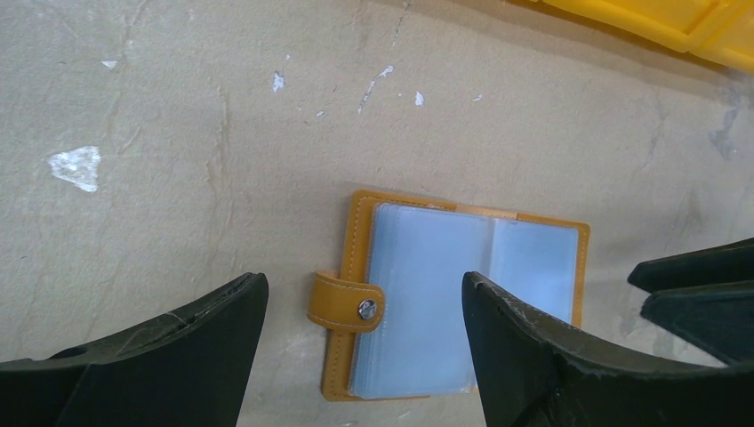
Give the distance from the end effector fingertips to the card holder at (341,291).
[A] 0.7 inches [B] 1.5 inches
[A] 0.7 inches
